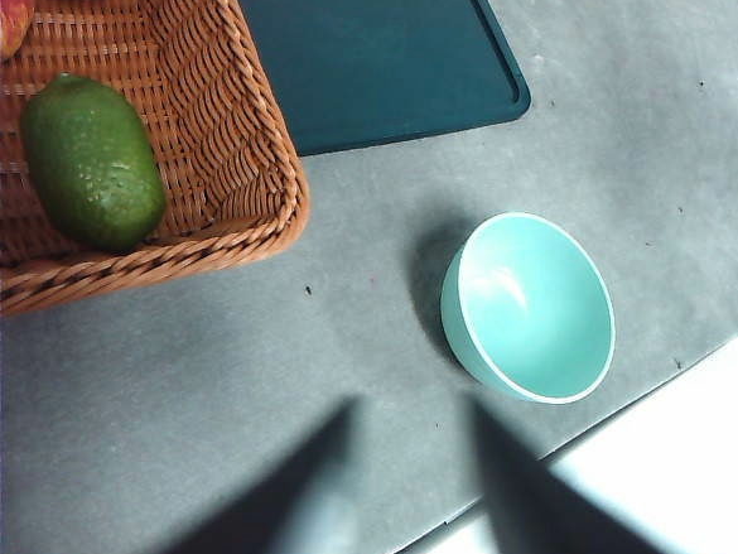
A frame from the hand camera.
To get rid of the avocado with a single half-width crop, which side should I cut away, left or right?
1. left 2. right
1.

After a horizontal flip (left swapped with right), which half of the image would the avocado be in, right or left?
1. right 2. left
1.

